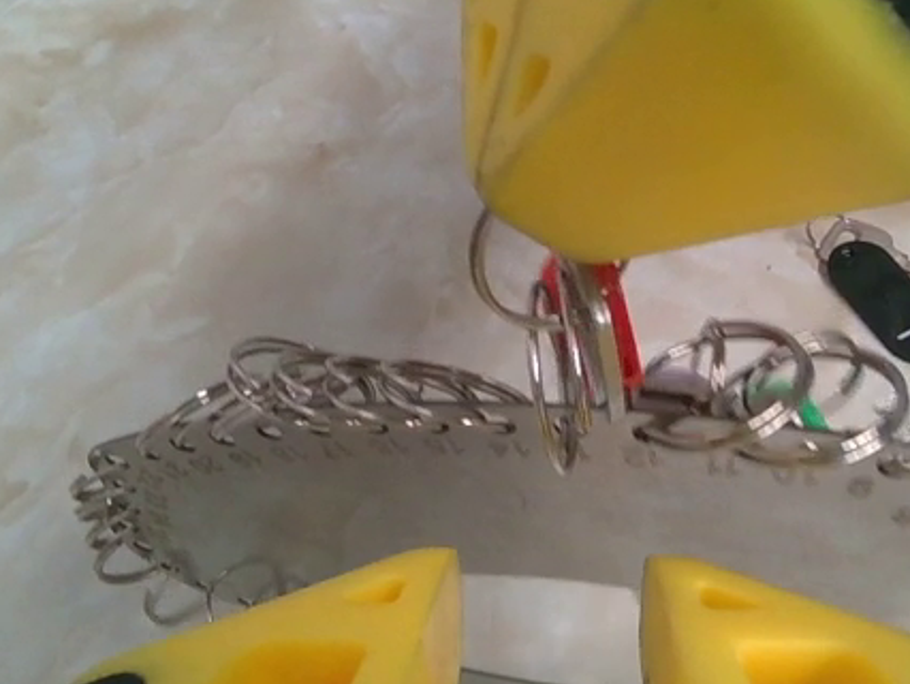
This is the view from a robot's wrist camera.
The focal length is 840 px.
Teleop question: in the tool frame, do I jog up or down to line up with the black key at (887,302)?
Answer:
Down.
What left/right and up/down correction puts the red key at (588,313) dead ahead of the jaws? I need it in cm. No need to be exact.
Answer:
Right 0 centimetres; up 3 centimetres.
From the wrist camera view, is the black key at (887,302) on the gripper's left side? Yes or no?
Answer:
No.
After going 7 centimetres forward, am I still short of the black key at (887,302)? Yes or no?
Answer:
Yes.
